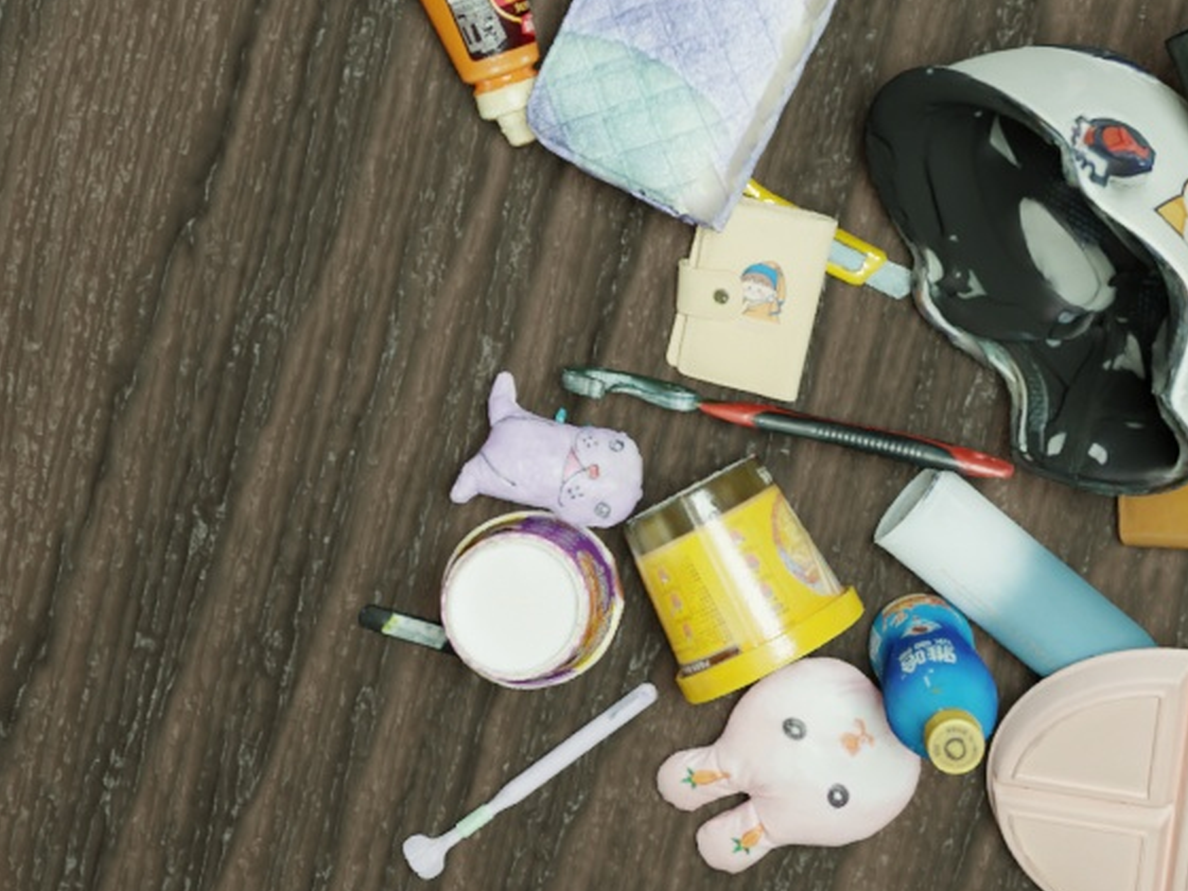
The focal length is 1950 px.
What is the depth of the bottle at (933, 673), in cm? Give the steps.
Endpoints: (906, 596), (966, 774)
True size ≈ 10.7 cm
Apparent size = sqrt((966 - 906)^2 + (774 - 596)^2) = 188 px
Distance from the camera = focal length * true size / apparent size = 1950 * 10.7 / 188 = 111.0 cm
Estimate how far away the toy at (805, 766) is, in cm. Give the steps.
Endpoints: (696, 833), (886, 714)
True size ≈ 13.9 cm
Apparent size = sqrt((886 - 696)^2 + (833 - 714)^2) = 224 px
Distance from the camera = focal length * true size / apparent size = 1950 * 13.9 / 224 = 121.0 cm
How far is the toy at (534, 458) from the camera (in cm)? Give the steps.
Endpoints: (485, 439), (640, 499)
True size ≈ 10.0 cm
Apparent size = sqrt((640 - 485)^2 + (499 - 439)^2) = 166 px
Distance from the camera = focal length * true size / apparent size = 1950 * 10.0 / 166 = 117.5 cm
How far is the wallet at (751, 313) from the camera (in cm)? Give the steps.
Endpoints: (772, 203), (728, 389)
True size ≈ 11.4 cm
Apparent size = sqrt((772 - 728)^2 + (389 - 203)^2) = 191 px
Distance from the camera = focal length * true size / apparent size = 1950 * 11.4 / 191 = 116.4 cm
